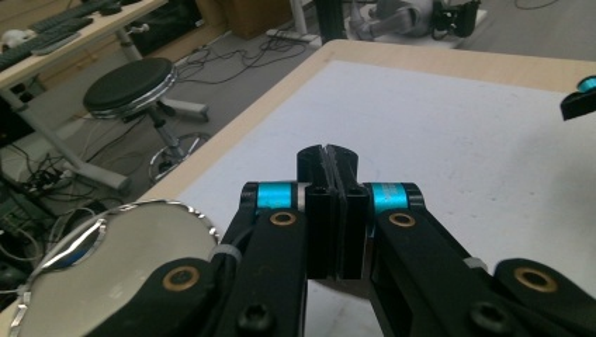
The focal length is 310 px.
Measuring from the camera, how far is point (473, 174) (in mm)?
305

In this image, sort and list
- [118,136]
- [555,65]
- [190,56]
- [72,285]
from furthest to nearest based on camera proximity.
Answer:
[190,56], [118,136], [555,65], [72,285]

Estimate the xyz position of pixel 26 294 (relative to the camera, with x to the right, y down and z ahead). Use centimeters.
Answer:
(-16.2, 7.5, 18.1)

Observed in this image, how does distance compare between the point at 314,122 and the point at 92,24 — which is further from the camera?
the point at 92,24

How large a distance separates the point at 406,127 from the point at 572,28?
5.758ft

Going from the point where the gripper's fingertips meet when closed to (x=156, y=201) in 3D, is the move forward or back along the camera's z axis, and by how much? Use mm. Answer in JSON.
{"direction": "forward", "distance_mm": 111}

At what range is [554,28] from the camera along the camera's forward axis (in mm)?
1513

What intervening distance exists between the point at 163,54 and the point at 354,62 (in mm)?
2171

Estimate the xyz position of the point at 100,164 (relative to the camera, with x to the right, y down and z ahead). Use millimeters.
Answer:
(-1048, -19, 1607)

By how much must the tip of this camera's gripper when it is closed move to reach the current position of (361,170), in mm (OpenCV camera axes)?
(61, -5, 227)

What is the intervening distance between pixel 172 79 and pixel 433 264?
3.520 ft

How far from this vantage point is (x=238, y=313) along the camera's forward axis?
0.05 metres

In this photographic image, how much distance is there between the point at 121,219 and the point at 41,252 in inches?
54.69

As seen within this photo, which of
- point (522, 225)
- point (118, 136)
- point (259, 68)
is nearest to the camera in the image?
point (522, 225)

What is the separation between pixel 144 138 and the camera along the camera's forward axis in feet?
5.58

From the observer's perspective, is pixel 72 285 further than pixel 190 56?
No

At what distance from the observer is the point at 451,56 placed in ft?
1.58

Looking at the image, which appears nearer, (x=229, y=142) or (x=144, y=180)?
(x=229, y=142)

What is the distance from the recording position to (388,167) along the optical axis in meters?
0.34

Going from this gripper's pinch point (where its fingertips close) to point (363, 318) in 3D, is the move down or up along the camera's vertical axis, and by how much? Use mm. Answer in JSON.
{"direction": "down", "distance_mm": 108}

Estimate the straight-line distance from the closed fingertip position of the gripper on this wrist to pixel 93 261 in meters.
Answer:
0.18

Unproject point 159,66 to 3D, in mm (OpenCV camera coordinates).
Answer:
(-463, -341, 1015)

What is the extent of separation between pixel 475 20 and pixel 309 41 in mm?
967

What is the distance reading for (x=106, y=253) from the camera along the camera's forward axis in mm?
210

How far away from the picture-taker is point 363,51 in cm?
56.8

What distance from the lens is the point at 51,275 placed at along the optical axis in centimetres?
19.0

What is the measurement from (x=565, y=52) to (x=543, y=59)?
1.32m
